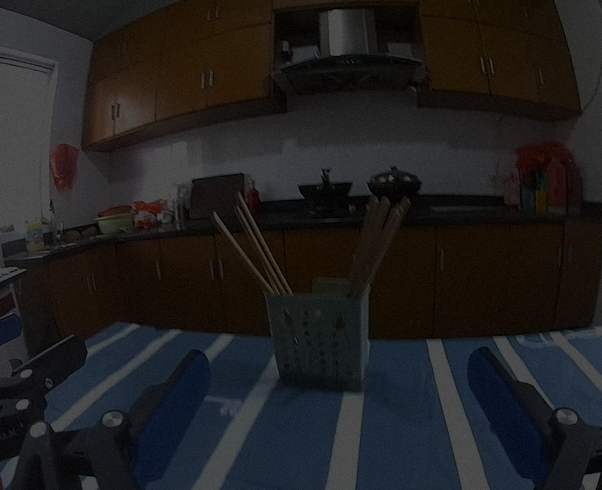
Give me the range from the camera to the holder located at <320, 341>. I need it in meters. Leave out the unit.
0.39
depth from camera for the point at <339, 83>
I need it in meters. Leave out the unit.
1.78
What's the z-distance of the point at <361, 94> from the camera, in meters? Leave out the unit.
1.93
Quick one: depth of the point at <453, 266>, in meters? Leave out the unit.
1.44
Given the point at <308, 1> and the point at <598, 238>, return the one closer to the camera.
point at <598, 238>
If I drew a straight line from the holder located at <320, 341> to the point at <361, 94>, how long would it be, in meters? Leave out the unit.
1.95
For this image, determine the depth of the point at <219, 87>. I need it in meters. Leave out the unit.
1.71
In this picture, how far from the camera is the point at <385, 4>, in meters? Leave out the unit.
1.47
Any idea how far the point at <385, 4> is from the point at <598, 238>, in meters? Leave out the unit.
1.95
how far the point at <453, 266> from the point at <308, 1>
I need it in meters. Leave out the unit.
1.83
